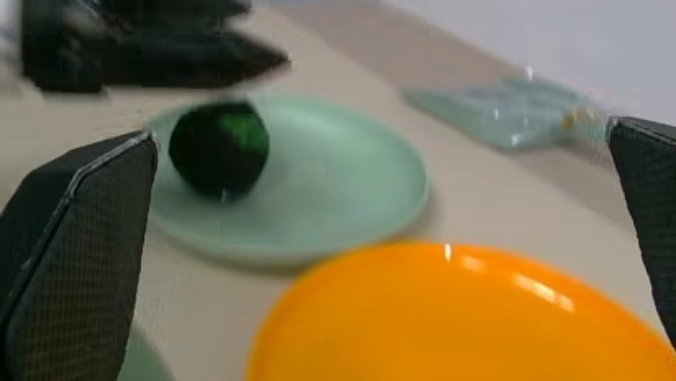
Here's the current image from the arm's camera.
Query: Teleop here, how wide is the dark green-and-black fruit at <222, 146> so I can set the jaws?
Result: 2.3 inches
